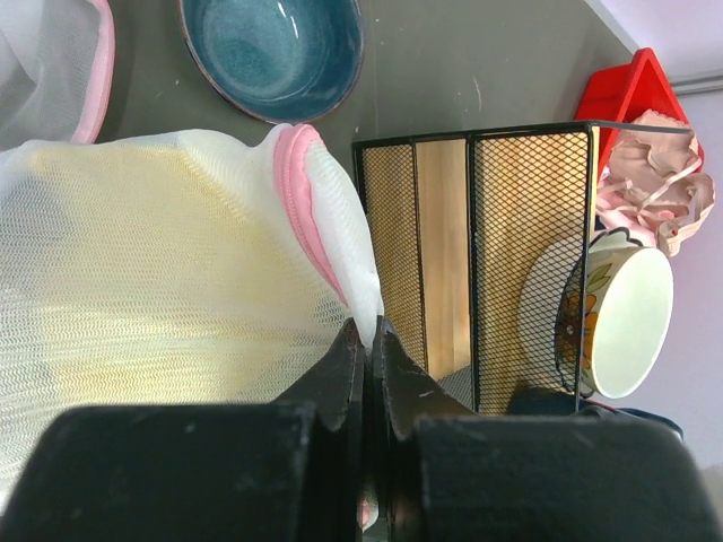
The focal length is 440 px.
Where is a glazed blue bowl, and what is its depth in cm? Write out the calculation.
Pixel: (282, 59)
Endpoints: (196, 61), (360, 61)
Apparent span = 360 - 196 = 164 px
Physical span ≈ 12.6 cm
Depth = focal length × physical span / apparent span = 440 × 12.6 / 164 = 33.8 cm
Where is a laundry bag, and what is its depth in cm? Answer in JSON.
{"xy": [192, 265], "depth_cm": 17.3}
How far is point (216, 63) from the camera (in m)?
0.34
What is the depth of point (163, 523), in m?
0.03
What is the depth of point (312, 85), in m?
0.37
